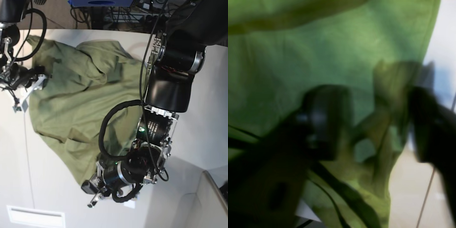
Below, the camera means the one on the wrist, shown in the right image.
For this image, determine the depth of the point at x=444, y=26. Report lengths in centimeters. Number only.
8.2
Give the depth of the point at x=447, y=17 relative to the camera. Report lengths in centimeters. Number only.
8.0
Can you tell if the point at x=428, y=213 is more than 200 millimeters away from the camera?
No
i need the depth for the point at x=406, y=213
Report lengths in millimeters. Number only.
143
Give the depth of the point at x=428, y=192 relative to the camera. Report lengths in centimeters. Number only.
12.7
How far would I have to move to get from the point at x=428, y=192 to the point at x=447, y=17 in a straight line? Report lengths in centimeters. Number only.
12.2
